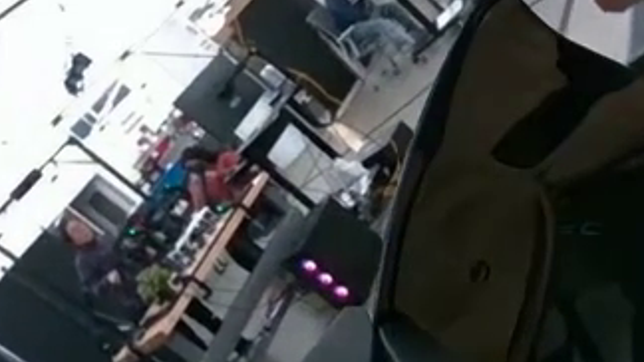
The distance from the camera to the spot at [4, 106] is 173 inches.
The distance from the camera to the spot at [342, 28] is 211 inches.
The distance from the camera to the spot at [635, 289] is 5 inches.
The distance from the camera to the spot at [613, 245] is 5 inches.
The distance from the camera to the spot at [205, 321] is 138 inches.
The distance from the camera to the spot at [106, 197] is 166 inches.
